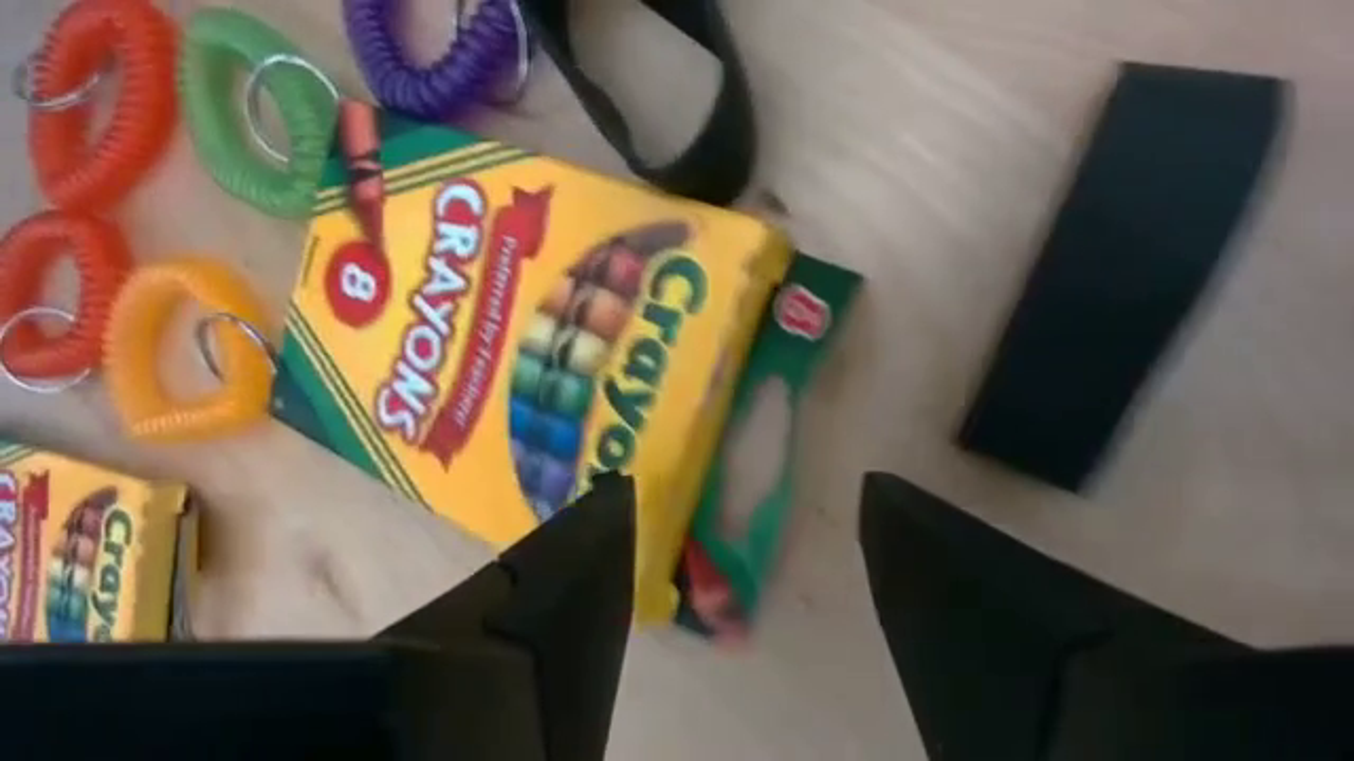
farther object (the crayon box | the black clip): The crayon box
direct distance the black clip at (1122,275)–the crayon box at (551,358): 94 mm
